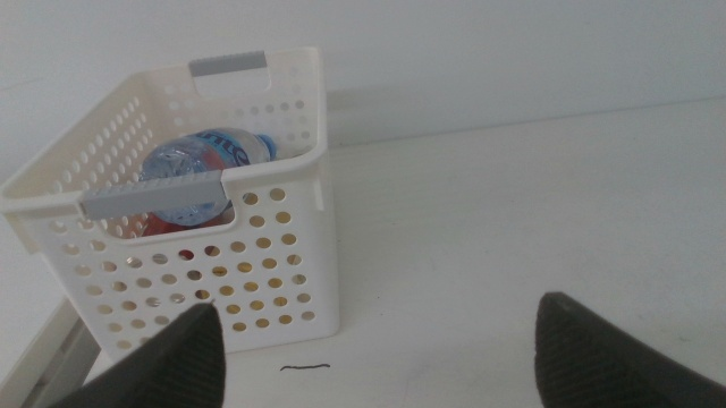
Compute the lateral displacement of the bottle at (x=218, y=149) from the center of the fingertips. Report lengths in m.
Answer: 0.112 m left.
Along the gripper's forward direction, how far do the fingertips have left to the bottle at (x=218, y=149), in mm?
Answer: 276 mm.
